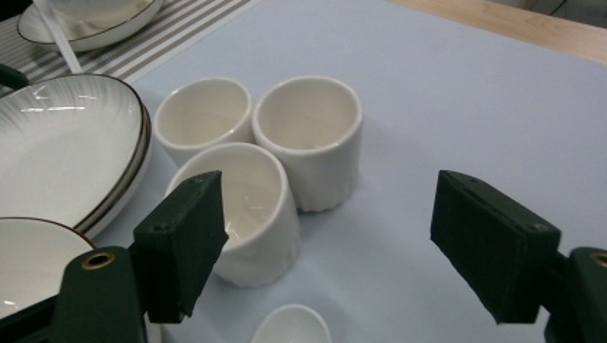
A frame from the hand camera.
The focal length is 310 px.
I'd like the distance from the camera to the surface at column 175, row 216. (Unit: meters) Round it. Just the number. 0.07
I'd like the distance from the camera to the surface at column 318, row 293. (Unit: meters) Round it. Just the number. 0.19
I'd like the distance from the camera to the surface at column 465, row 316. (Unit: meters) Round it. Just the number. 0.17
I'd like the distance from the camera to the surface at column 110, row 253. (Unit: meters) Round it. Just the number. 0.07
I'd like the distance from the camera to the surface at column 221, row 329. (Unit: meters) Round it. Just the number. 0.18
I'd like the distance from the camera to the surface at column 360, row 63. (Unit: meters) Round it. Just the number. 0.30
